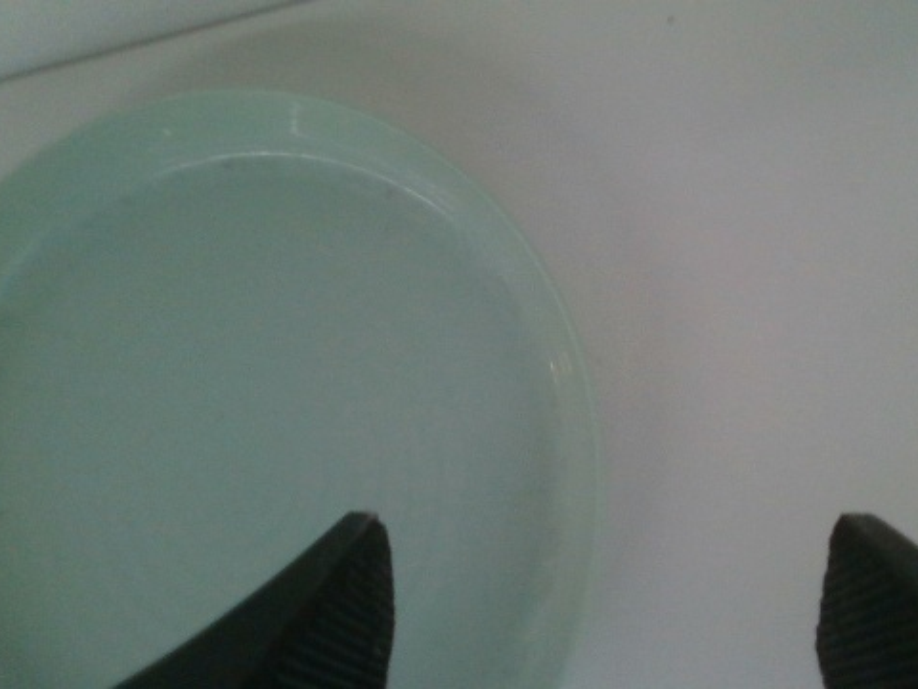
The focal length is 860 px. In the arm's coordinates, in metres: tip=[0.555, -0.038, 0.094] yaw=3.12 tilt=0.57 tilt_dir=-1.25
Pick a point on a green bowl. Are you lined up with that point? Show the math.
Green bowl: pixel (238, 385)
Where the gripper would land: (665, 545)
Offset right in the image: about -0.106 m
Offset up in the image: about 0.038 m
Image right, in the arm's axes = (cos(yaw), sin(yaw)) = (cos(3.12), sin(3.12)) = (-1.000, 0.022)
Image up, in the arm's axes = (-sin(yaw), cos(yaw)) = (-0.022, -1.000)
Move = offset right * image right + offset up * image up = -0.106 * (-1.000, 0.022) + 0.038 * (-0.022, -1.000) = (0.105, -0.040) m
New position = tip + move = (0.555, -0.038) + (0.105, -0.040) = (0.660, -0.078) m
Length of the move = sqrt(0.105^2 + (-0.040)^2) = 0.112 m
Lined up (within 0.02 m)? 0.112 >= 0.02, so no
